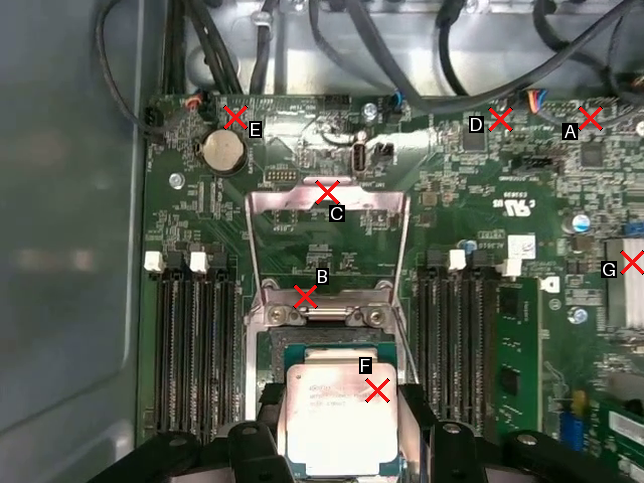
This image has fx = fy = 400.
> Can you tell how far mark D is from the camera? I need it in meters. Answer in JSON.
{"estimate_m": 0.197}
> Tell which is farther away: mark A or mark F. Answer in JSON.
{"estimate": "mark A"}
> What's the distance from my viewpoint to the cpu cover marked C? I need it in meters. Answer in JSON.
{"estimate_m": 0.191}
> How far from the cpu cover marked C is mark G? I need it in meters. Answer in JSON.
{"estimate_m": 0.145}
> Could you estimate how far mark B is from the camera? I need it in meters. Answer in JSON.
{"estimate_m": 0.190}
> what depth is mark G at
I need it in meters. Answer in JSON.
{"estimate_m": 0.182}
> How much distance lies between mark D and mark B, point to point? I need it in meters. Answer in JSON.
{"estimate_m": 0.130}
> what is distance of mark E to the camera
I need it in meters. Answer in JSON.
{"estimate_m": 0.198}
